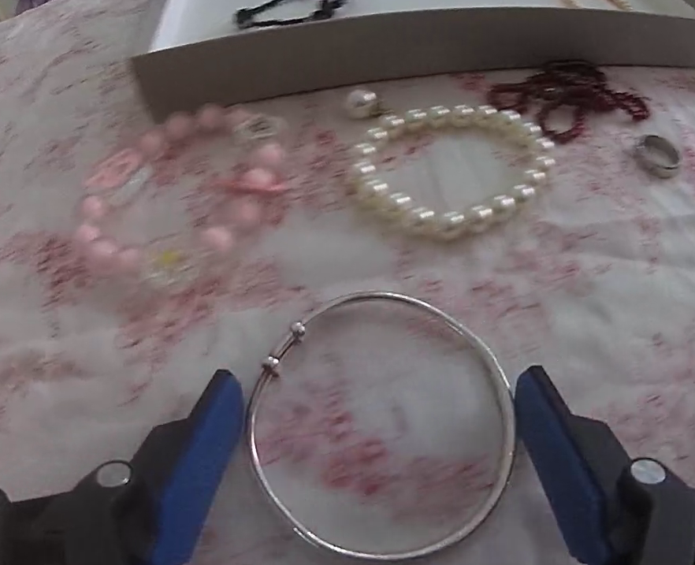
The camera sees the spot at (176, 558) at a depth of seventy millimetres.
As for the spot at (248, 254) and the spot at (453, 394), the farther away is the spot at (248, 254).
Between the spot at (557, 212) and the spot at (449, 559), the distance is one hundred sixteen millimetres.
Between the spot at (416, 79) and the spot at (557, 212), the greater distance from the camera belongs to the spot at (416, 79).
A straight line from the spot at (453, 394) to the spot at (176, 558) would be eighty-one millimetres long.
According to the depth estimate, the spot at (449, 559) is one hundred one millimetres from the camera.
